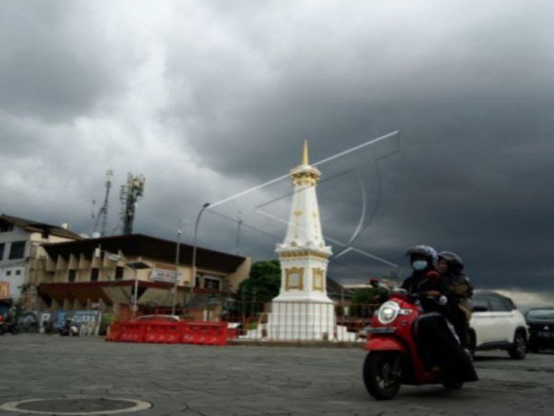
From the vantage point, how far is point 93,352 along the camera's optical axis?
13.1m

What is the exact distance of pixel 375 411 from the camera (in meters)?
4.59

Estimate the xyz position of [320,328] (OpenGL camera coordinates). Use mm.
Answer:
(1982, -5465, -24982)

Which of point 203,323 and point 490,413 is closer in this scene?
point 490,413

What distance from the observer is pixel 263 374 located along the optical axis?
8.00m

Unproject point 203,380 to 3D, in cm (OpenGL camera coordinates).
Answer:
(-92, -218, -701)

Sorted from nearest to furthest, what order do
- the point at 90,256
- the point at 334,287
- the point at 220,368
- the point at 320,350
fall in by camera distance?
the point at 220,368 → the point at 320,350 → the point at 90,256 → the point at 334,287

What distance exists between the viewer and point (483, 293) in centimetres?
1225

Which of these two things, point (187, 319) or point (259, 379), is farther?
point (187, 319)

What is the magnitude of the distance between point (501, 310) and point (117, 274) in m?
39.2

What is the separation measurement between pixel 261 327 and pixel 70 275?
3007cm

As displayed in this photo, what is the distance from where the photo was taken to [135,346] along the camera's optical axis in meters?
17.0

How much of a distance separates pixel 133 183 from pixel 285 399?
56.2m

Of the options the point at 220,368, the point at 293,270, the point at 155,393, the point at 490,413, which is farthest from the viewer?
the point at 293,270

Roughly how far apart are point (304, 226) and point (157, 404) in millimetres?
22030

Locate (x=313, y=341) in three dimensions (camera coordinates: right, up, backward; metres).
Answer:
(1.32, -4.85, -20.08)

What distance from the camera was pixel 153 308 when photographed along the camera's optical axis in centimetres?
4392

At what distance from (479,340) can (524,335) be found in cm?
228

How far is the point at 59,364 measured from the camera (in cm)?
918

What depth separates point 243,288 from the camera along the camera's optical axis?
174 ft

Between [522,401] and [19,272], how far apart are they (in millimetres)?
52575

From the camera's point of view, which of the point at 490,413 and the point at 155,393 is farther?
the point at 155,393

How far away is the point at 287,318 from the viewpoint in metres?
24.9
